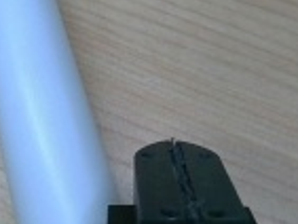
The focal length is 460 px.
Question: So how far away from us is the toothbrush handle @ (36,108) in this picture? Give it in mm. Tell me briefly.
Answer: Seen from the camera, the toothbrush handle @ (36,108) lies at a depth of 122mm.

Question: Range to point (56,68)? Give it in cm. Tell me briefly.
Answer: Measured from the camera, point (56,68) is 12.9cm away.

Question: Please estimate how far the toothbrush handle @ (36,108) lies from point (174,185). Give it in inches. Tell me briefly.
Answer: A string stretched from the toothbrush handle @ (36,108) to point (174,185) would measure 2.0in.

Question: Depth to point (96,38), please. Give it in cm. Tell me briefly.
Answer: Point (96,38) appears at a camera distance of 14.7cm.

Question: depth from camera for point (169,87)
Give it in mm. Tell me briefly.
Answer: The depth of point (169,87) is 139mm.

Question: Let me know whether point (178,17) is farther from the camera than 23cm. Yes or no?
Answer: no

